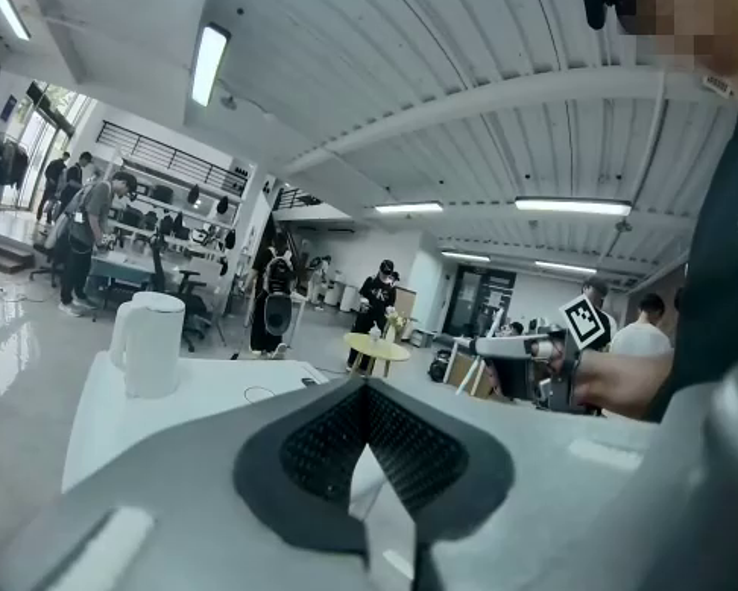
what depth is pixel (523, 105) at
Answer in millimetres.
1126 millimetres
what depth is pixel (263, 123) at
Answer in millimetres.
2368 millimetres
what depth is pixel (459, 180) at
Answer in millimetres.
2696 millimetres
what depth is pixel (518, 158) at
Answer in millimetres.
1899 millimetres
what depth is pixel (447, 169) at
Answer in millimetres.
2541 millimetres
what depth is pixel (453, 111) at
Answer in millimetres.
1424 millimetres
